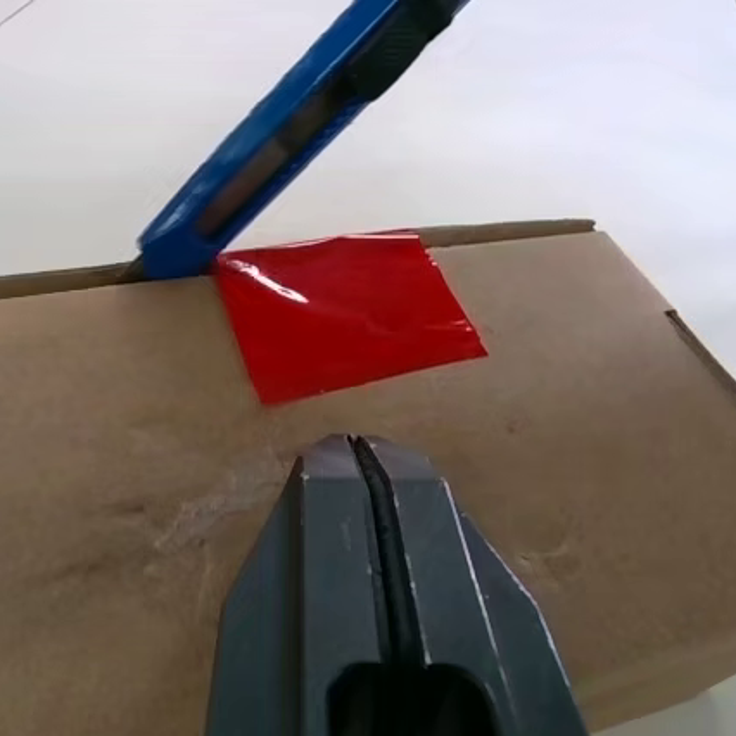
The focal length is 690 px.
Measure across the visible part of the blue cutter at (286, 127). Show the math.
True size ≈ 1.3 cm
Edge pixels: (259, 102), (314, 154)
Size in pixels = sqrt((314 - 259)^2 + (154 - 102)^2) = 76 px
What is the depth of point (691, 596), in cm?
10.0
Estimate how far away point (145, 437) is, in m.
0.110
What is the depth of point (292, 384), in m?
0.120
